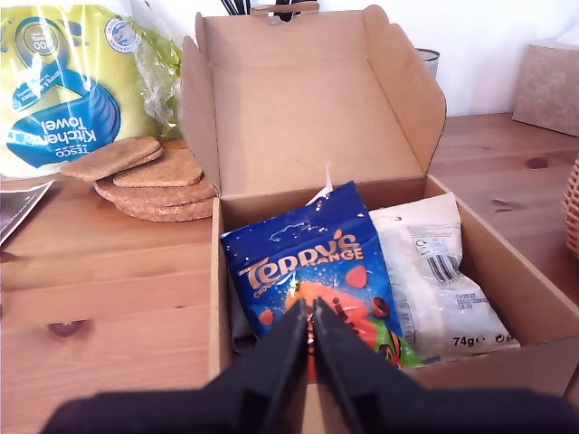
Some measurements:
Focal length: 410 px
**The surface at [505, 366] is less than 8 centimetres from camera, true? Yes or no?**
no

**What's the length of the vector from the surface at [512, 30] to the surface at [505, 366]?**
0.655 metres

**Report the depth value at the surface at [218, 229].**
0.301 metres

